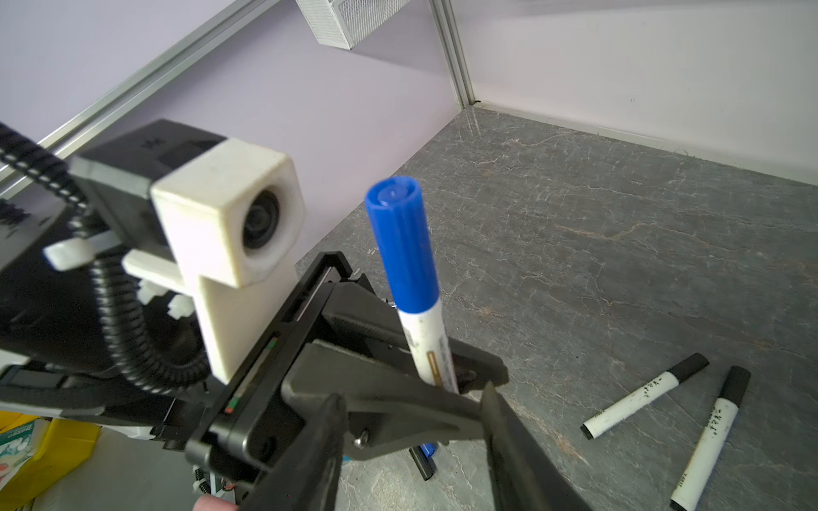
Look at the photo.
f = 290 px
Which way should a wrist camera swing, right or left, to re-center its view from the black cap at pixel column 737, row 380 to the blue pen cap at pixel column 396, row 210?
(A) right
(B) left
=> (B) left
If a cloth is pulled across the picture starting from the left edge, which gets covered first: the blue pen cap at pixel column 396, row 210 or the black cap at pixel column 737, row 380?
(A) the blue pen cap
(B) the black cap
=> (A) the blue pen cap
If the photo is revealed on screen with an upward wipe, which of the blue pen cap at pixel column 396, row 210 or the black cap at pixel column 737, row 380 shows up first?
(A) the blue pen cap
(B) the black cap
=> (B) the black cap
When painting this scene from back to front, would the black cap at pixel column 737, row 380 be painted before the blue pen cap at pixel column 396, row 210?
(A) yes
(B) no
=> (A) yes
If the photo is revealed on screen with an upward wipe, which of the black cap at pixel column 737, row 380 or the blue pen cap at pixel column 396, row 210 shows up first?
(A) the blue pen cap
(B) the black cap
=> (B) the black cap
